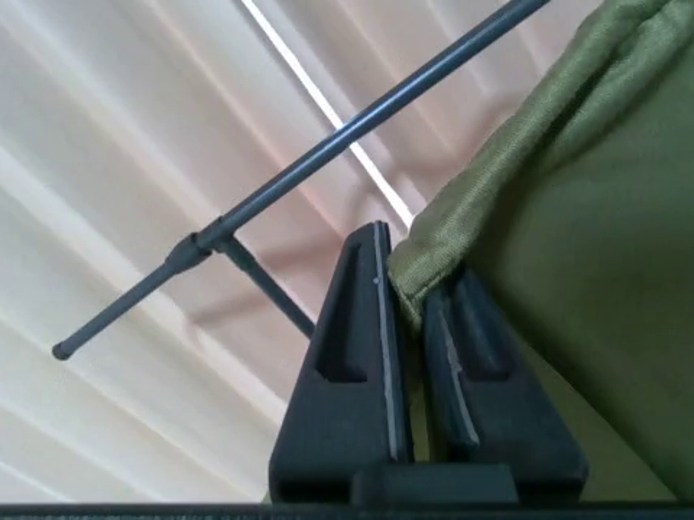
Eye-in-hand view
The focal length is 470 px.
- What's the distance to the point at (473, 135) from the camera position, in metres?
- Its depth is about 0.693 m.
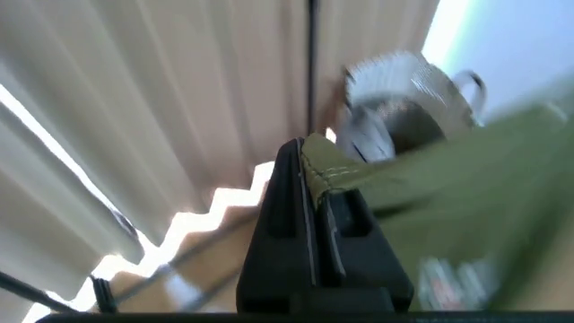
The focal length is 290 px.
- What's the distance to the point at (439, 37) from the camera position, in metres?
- Its depth is about 1.260 m.
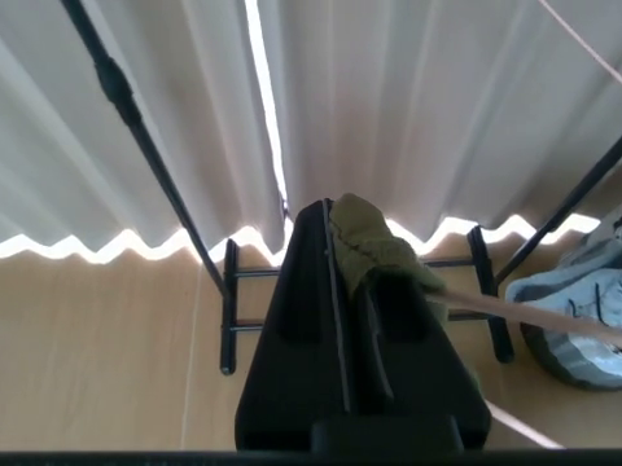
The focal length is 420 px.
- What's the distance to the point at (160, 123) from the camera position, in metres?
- Its depth is about 0.846 m.
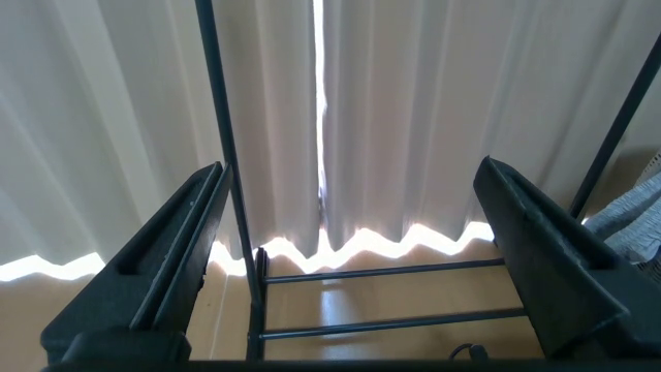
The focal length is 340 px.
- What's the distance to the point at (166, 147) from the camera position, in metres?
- Its depth is about 0.795 m.
